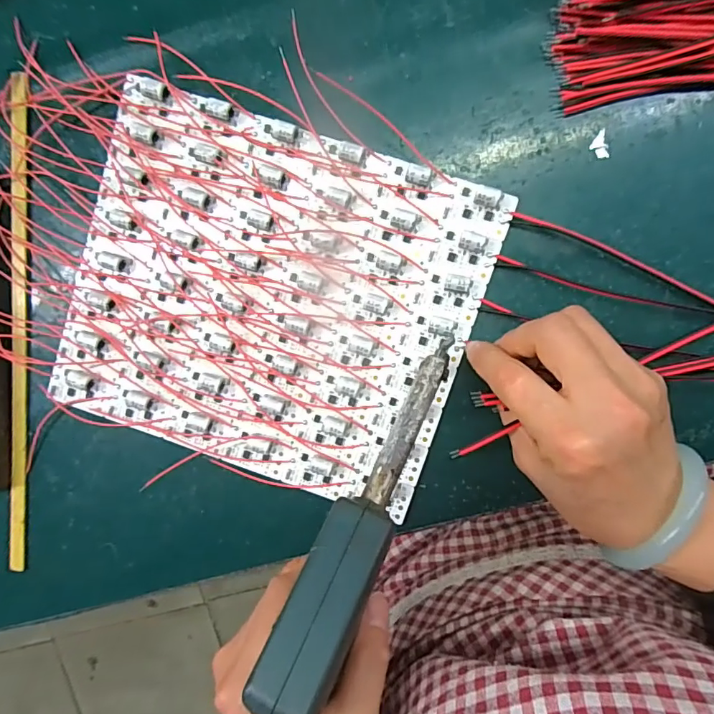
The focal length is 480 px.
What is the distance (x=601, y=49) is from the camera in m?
0.255

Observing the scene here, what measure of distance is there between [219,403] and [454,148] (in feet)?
0.677

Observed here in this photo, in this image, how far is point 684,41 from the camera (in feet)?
0.812

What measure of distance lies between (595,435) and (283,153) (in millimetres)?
225

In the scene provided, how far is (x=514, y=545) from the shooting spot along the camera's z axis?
0.324 m

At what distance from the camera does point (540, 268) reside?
275mm

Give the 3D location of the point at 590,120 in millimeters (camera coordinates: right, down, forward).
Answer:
(130, -131, 266)

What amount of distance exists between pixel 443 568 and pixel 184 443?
19.5cm

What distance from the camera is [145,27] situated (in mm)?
289

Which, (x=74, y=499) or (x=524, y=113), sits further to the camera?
(x=74, y=499)

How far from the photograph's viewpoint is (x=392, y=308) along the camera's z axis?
0.286 metres

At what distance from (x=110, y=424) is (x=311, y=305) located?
5.97 inches

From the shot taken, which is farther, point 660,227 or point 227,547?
point 227,547

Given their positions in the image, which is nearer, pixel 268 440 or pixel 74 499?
pixel 268 440

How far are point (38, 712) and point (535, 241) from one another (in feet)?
5.410

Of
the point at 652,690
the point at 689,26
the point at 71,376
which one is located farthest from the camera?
the point at 71,376

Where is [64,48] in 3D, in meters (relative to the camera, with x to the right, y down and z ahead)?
(-0.175, -0.184, 0.295)

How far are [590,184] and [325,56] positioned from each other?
6.60 inches

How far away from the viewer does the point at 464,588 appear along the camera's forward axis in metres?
0.314

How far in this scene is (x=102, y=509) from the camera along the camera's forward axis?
32.5 cm

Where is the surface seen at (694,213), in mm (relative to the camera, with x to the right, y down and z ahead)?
(187, -79, 263)

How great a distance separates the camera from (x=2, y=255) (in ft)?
1.013

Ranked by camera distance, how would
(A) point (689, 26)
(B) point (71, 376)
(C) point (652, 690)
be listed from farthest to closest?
(B) point (71, 376)
(A) point (689, 26)
(C) point (652, 690)
